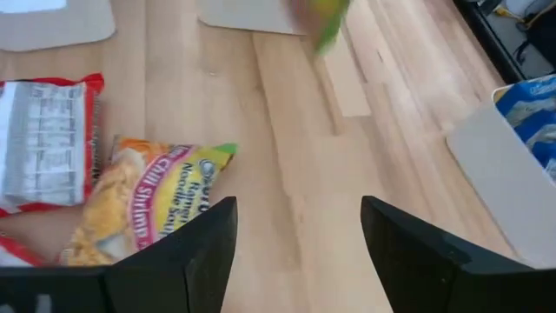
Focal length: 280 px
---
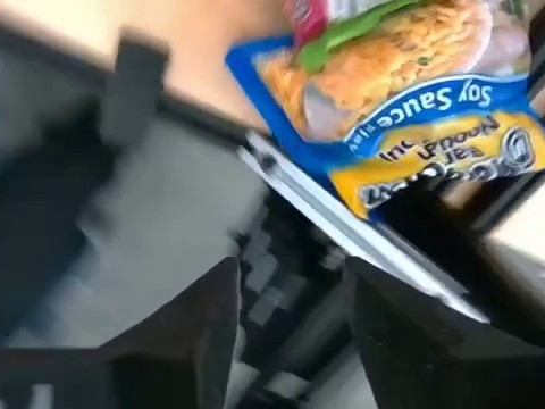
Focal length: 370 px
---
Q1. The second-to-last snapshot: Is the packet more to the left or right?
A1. left

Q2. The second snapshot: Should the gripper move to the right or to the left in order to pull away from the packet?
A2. left

